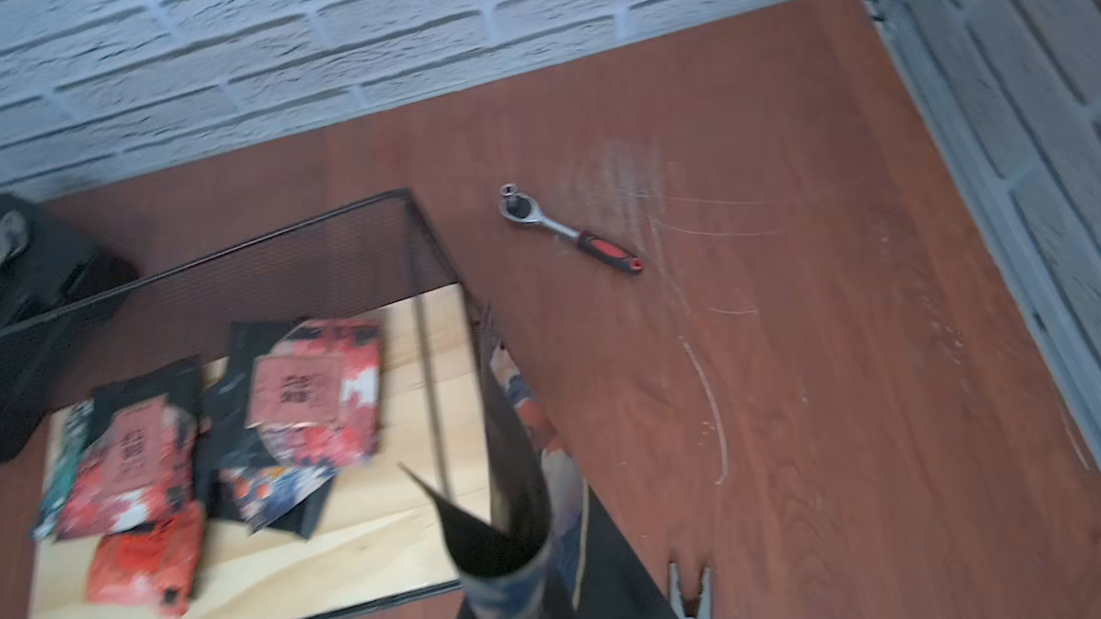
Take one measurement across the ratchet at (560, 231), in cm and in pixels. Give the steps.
Real size ≈ 15.4 cm
Opposite edges: (499, 195), (636, 275)
Size in pixels = sqrt((636 - 499)^2 + (275 - 195)^2) = 159 px
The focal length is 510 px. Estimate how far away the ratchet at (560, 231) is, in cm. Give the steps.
Depth = focal length * real size / size in pixels = 510 * 15.4 / 159 = 49.4 cm
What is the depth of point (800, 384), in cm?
40.8
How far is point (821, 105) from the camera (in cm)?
49.0
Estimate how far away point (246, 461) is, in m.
0.279
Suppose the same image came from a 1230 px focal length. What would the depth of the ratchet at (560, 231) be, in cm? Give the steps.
Depth = focal length * real size / size in pixels = 1230 * 15.4 / 159 = 119.1 cm
